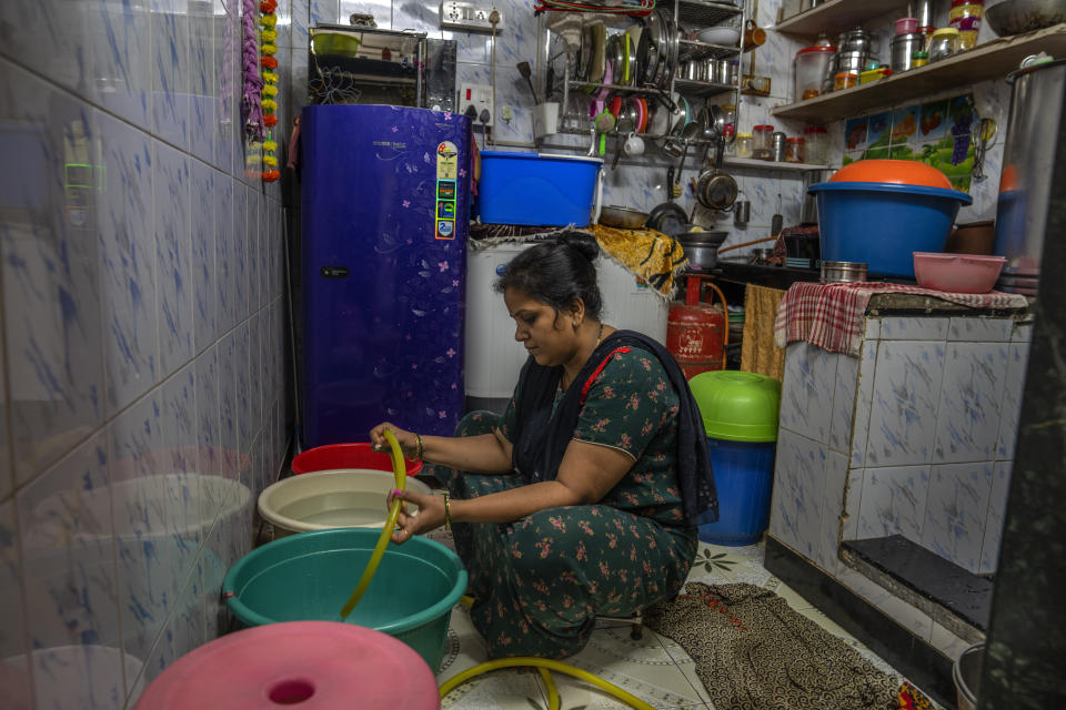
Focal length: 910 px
Query: How much distance lies between the cream plastic bucket at [330, 499] and the yellow plastic hose at [385, 531], point to point? Round it.
Result: 0.8 metres
Query: How much more remote from the camera is the red plastic tub at [348, 459] than the green plastic bucket at [338, 572]? Round it.
Result: 0.7 metres
Query: am i right that the cream plastic bucket at [330, 499] is further from camera than the yellow plastic hose at [385, 531]
Yes or no?
Result: yes
Query: Between the blue storage drum with lid and the spot at pixel [676, 406], which is at greater depth?
Result: the blue storage drum with lid
Query: What depth does the camera see the red and white checkered cloth at [847, 312] at? Round it.
Result: 2.3 metres
Query: Along the viewing direction, how far away is the spot at pixel [1063, 373]? Round it.
Result: 0.9 metres
Query: Less than 1 metre from the camera: is that where the spot at pixel [607, 419] is? Yes or no?
Result: no
Query: From where this photo was taken, how far away is the spot at pixel [1025, 556]? Round it.
Result: 0.9 metres
